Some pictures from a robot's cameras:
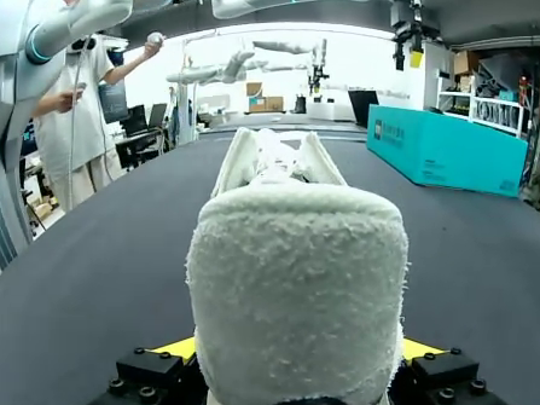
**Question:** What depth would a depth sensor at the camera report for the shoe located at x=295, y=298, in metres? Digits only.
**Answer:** 0.055

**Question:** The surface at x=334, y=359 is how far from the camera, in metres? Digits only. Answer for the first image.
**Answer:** 0.053

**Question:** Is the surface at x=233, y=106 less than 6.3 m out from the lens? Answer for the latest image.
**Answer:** Yes.

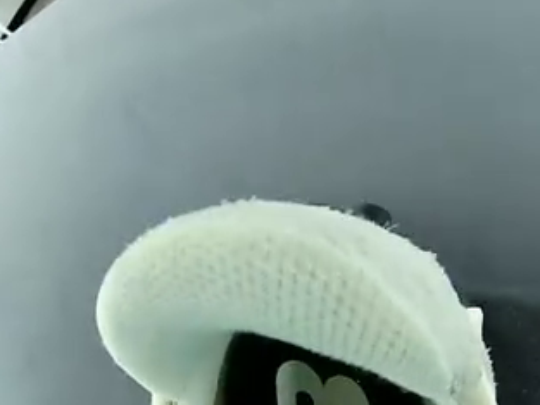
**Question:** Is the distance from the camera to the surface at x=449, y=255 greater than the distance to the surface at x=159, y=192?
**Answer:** No.

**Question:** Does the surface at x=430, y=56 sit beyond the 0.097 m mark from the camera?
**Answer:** Yes.

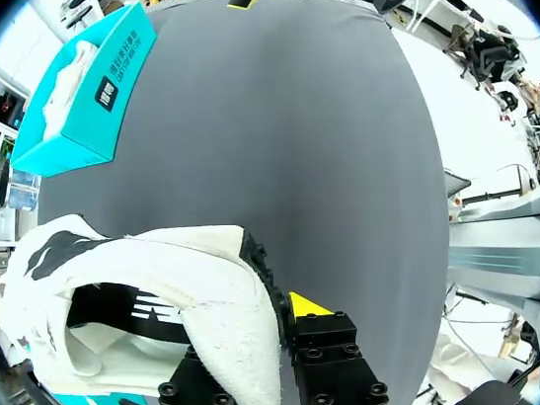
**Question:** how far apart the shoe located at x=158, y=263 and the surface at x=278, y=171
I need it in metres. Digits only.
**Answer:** 0.258

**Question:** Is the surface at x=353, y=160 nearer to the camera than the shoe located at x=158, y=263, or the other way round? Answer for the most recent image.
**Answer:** shoe located at x=158, y=263

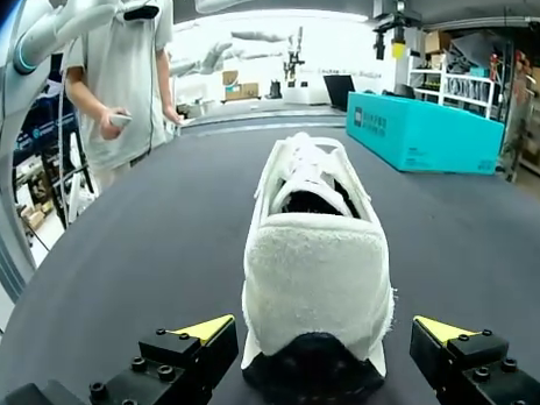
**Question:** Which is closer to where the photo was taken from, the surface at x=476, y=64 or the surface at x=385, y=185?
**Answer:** surface at x=385, y=185

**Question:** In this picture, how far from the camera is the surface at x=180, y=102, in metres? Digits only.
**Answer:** 4.021

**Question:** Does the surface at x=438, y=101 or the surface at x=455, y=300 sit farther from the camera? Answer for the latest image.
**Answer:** surface at x=438, y=101

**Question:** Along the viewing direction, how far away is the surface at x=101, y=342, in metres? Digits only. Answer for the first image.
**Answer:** 0.132

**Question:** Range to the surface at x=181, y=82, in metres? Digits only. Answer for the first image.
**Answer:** 1.808

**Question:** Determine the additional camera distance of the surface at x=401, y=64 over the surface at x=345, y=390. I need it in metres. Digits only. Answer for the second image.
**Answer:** 0.082

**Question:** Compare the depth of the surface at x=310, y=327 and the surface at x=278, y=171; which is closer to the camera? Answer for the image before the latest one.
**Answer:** surface at x=310, y=327

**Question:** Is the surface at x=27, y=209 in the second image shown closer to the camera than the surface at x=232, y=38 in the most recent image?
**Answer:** Yes.

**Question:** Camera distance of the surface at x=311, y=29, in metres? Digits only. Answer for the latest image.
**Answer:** 3.635

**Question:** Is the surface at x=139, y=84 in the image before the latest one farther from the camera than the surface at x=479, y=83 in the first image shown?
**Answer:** No.

